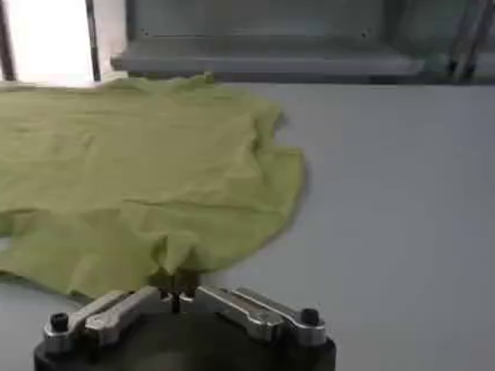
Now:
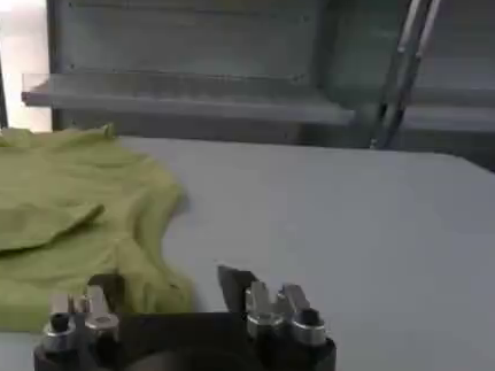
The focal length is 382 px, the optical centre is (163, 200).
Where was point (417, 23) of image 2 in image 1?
out of view
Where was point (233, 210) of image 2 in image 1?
[321, 124]
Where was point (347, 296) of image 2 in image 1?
[410, 167]
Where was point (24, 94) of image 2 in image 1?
[112, 59]
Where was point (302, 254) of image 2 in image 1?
[377, 147]
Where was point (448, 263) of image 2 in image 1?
[493, 151]
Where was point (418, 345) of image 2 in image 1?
[460, 187]
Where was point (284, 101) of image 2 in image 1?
[352, 55]
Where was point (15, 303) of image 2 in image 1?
[193, 165]
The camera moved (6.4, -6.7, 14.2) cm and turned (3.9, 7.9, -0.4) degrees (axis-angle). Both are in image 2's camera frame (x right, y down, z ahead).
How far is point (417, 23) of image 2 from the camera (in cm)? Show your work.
In image 1: out of view, so can't triangulate
Depth by eye ~ 83.9 cm
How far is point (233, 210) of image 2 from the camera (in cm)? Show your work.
In image 1: (321, 124)
Lens distortion: small
With the camera's turn undone = (321, 124) rotated by (-3.9, -7.9, 0.4) degrees = (261, 154)
Parallax in y = 154 - 210 = -56 px
Pixels from centre = 154 - 200 = -46 px
Depth = (focal length * move down - pixels from centre * move ahead) / parallax = (382 * (-6.7) - (-46) * 14.2) / (-56) = (-2559.4 - (-653.2)) / (-56) = -1906.2 / (-56) = 34.0 cm
